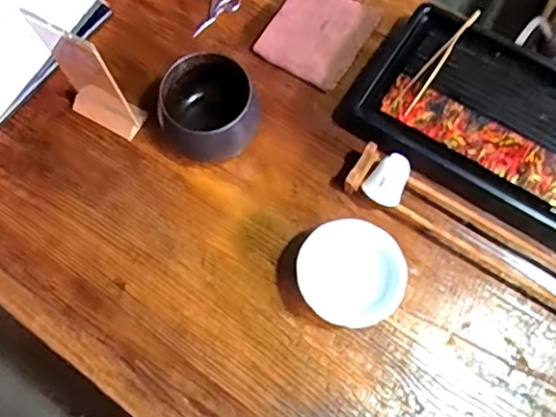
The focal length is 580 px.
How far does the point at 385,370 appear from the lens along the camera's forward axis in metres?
0.72

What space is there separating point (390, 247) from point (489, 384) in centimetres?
20.9

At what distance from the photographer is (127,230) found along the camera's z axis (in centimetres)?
75.8

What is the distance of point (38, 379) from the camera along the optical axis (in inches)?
55.78

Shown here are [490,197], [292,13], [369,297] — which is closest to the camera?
[369,297]

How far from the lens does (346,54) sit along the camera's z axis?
2.671 ft

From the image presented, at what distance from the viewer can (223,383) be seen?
708mm

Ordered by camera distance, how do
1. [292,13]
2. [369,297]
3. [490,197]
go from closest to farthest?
[369,297]
[490,197]
[292,13]

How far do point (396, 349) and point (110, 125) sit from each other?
1.569 feet

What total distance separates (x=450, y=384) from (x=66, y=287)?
493 mm

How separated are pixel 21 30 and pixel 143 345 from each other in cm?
47.6

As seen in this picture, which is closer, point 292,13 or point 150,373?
point 150,373

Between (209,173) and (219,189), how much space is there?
26mm

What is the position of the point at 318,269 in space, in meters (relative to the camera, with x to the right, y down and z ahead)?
(0.046, 0.070, 0.676)

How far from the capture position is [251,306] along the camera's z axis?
0.72m

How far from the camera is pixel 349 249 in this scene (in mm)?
682

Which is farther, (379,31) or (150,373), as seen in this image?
(379,31)

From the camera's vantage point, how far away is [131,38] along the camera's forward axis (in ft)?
2.74

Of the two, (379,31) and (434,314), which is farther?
(379,31)

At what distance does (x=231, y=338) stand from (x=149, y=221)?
18.9cm

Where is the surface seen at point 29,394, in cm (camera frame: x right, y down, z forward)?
(-61.6, 46.0, 140.9)

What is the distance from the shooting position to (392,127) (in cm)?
75.2

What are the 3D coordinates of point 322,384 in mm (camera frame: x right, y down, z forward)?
(52, 212, 707)
